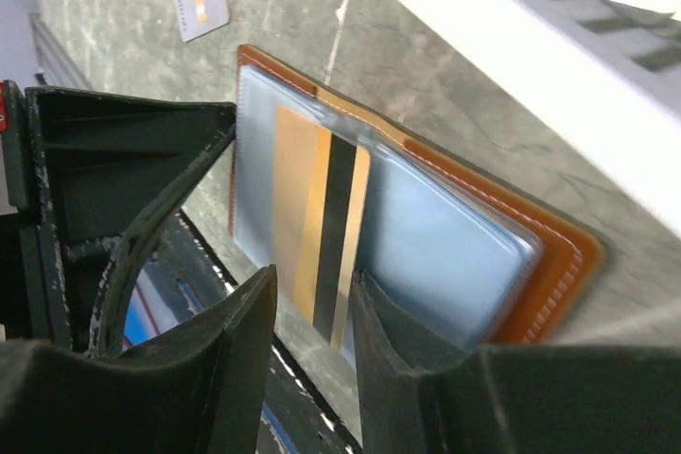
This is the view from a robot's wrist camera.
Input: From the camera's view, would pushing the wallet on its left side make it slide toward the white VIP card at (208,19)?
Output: no
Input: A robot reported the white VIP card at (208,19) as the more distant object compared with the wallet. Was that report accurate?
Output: yes
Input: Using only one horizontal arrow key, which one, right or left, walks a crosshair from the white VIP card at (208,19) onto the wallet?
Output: right
